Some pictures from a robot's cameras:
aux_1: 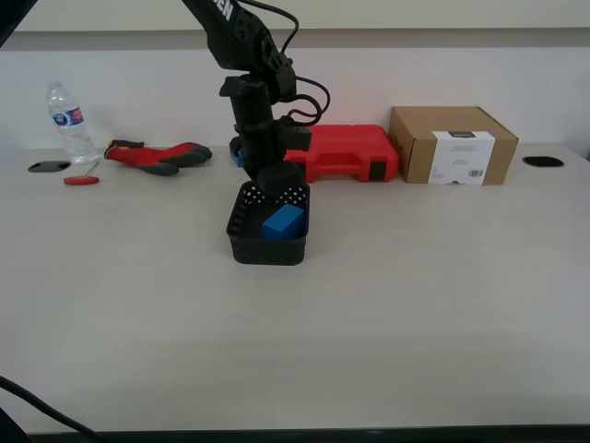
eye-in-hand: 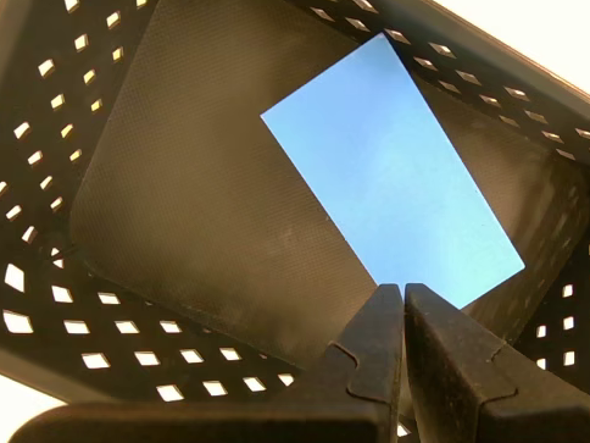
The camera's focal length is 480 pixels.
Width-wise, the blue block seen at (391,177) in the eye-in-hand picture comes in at 0.046 m.
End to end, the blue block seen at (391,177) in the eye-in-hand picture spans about 0.092 m.
